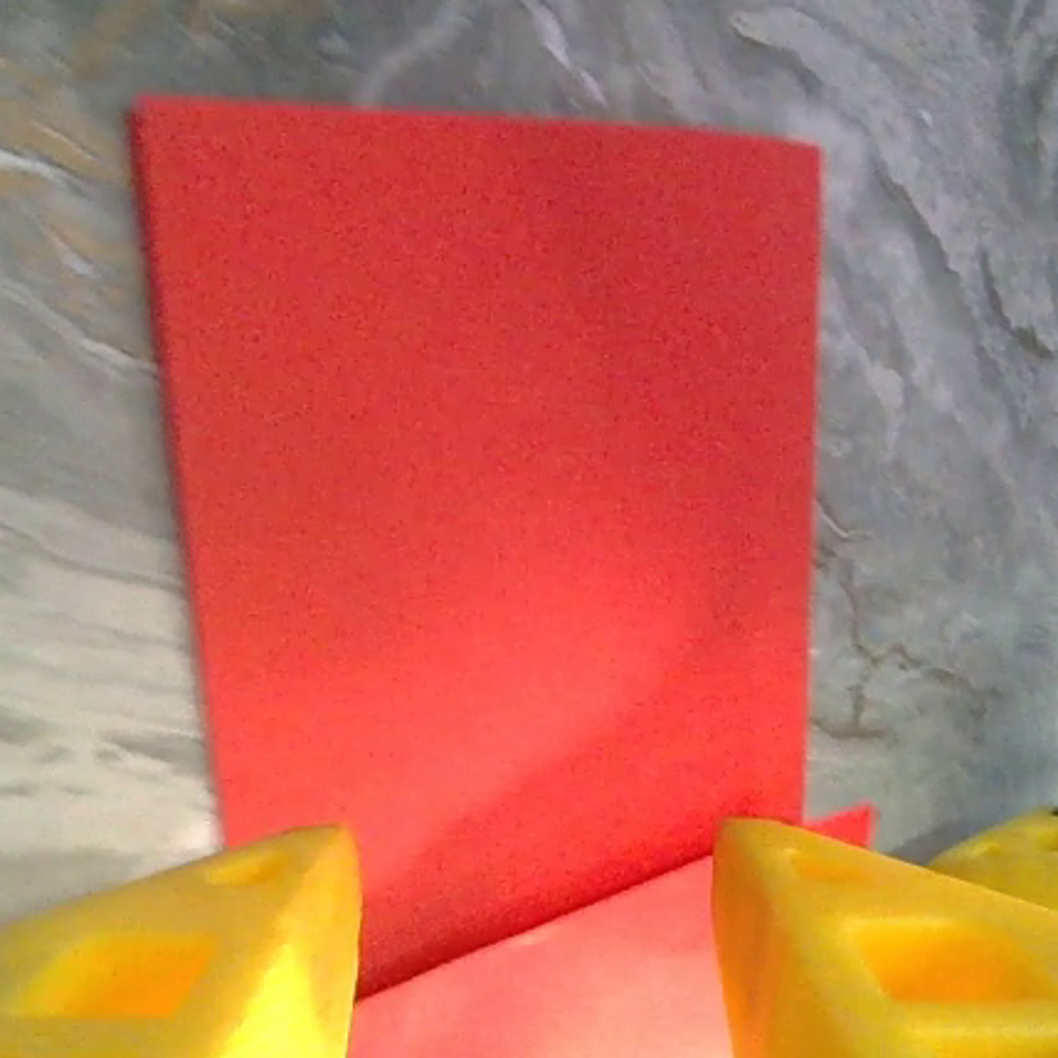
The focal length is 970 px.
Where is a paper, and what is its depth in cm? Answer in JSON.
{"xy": [484, 464], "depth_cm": 11.7}
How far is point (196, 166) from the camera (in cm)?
9.1
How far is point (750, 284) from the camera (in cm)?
14.3
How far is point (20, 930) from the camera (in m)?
0.070
